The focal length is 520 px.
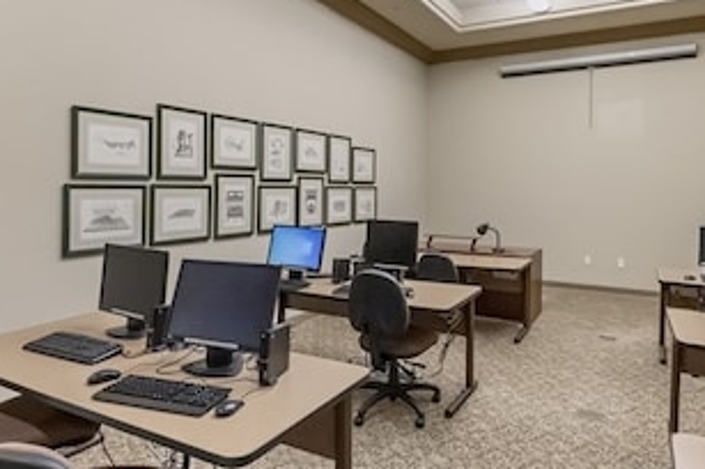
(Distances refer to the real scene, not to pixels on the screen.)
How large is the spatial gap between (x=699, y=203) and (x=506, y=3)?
3340mm

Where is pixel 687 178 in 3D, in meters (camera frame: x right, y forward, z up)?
(4.07, 5.90, 0.70)

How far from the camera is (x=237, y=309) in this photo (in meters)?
2.17

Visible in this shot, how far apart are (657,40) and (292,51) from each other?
4.48m

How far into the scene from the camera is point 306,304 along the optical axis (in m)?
3.77

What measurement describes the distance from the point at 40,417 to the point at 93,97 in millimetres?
1899

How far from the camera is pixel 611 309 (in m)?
5.79

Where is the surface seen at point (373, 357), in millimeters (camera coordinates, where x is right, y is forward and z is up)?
(165, 3461, -768)

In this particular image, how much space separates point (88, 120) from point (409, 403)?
2.63 metres

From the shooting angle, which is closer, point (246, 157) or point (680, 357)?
point (680, 357)

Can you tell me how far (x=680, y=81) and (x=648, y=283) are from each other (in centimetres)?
250

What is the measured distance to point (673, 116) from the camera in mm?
5905

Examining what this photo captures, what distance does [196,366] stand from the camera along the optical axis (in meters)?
2.24

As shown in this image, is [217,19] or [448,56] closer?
[217,19]

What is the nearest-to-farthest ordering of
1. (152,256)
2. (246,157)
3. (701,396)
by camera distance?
(152,256) < (701,396) < (246,157)

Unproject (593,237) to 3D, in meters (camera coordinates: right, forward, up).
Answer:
(3.16, 6.52, -0.02)

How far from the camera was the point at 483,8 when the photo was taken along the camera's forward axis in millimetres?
6183

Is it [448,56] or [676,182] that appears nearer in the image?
[676,182]

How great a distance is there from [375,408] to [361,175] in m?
3.21

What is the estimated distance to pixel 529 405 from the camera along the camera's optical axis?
3.46 m

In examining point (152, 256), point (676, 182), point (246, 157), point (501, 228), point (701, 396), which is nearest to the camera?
point (152, 256)

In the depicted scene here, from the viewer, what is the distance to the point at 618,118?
6.22 m

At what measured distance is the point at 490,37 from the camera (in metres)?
6.58
